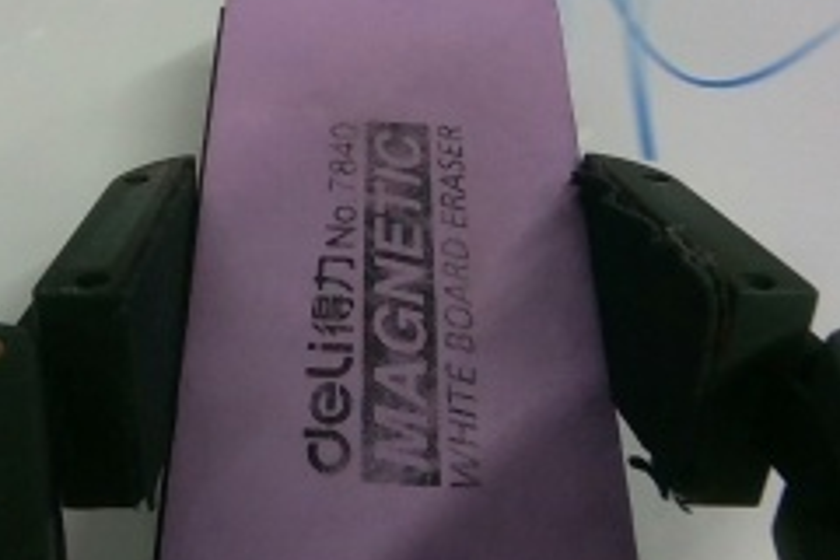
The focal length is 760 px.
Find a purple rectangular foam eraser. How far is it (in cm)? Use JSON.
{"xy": [400, 467], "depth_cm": 7.6}
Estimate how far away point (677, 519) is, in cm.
10.6
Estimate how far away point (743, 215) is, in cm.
13.1
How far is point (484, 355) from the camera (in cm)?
8.1
